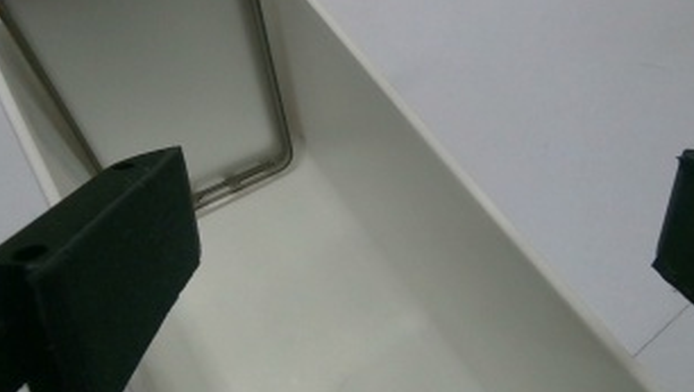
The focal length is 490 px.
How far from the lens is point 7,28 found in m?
0.162

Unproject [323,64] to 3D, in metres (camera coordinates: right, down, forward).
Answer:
(-0.008, -0.048, 0.182)

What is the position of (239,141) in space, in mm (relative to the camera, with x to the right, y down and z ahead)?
(-48, -25, 233)

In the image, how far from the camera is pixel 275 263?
218 millimetres

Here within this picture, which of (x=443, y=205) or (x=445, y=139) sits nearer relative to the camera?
(x=443, y=205)

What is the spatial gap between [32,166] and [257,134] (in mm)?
111

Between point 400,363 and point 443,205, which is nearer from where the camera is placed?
point 443,205

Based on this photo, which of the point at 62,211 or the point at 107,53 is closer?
the point at 62,211

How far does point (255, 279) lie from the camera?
21.4 cm

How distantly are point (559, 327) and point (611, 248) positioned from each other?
12.5 centimetres

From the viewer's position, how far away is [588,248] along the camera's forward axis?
0.224 meters

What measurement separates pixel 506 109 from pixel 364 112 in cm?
13.2

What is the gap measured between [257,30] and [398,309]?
0.128 m

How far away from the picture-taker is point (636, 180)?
24.5 centimetres

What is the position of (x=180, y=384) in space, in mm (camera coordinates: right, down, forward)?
(-63, 72, 193)

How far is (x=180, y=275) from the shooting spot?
0.286 ft

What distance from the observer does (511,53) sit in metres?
0.294

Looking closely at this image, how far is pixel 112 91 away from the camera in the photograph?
19.9cm

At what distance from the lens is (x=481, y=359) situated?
6.83 inches

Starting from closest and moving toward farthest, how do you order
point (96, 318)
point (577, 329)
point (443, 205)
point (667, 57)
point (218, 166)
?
point (96, 318), point (577, 329), point (443, 205), point (218, 166), point (667, 57)

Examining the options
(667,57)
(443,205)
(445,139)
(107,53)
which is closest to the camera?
(443,205)

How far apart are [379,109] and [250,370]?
113 millimetres

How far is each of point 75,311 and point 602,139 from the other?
0.871 ft
